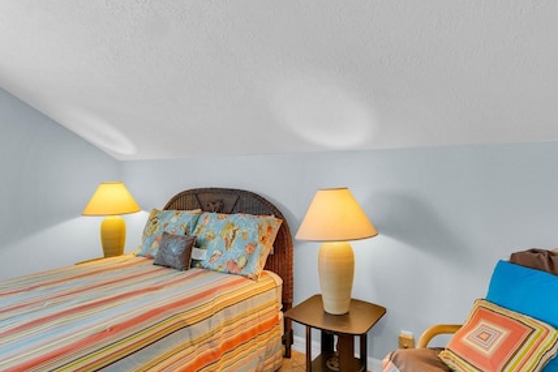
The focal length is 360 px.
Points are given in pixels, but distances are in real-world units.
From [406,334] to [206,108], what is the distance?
1896 mm

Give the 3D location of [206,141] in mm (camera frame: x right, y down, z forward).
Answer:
(-559, -341, 2850)

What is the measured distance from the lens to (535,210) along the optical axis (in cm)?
175

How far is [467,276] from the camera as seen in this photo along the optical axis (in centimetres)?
193

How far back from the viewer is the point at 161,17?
5.92 ft

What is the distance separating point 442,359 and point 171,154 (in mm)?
2700

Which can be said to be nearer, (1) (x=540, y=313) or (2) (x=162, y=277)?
(1) (x=540, y=313)

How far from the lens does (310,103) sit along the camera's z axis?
6.66 ft

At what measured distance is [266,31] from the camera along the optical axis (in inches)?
66.2

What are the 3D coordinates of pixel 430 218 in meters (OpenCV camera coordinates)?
(0.88, 0.19, 2.05)

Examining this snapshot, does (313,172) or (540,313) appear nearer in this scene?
(540,313)

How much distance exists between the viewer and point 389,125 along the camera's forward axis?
2.00 metres

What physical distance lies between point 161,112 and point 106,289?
1.26m

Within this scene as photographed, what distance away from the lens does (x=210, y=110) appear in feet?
7.95

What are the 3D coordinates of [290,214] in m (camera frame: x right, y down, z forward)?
(0.08, 0.21, 2.63)

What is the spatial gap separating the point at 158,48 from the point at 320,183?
1272 mm

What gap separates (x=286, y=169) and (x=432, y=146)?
1.02 m

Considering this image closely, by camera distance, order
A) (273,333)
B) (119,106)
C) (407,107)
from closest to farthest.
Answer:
(407,107) < (273,333) < (119,106)

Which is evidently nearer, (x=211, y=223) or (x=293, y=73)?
(x=293, y=73)

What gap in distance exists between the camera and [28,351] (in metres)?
1.35

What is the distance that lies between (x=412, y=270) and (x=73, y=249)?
10.3ft

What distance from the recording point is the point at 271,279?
2386 millimetres

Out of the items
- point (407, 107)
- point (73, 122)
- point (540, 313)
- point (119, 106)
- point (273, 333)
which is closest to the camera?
point (540, 313)
